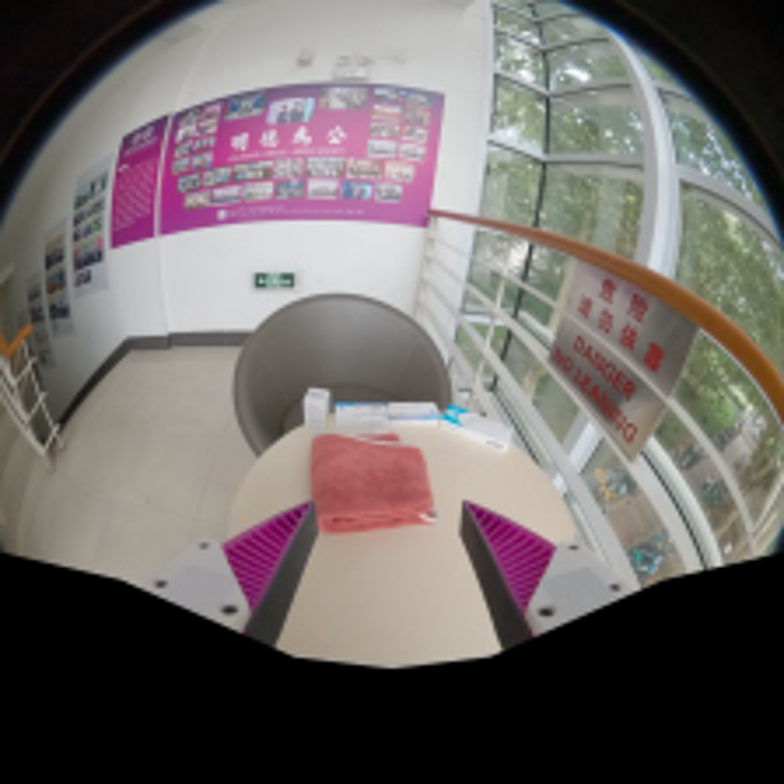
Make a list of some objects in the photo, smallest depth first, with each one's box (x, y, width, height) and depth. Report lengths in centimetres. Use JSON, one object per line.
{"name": "red folded towel", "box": [312, 434, 122, 98], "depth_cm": 44.8}
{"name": "white small box", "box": [304, 388, 25, 46], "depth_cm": 56.9}
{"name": "white small box", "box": [336, 402, 52, 32], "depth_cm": 62.0}
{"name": "white small box", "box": [441, 406, 70, 46], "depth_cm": 63.8}
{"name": "white small box", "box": [388, 402, 53, 25], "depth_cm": 64.9}
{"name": "gray chair", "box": [234, 294, 218, 161], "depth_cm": 122.9}
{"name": "green exit sign", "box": [256, 273, 38, 17], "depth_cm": 215.6}

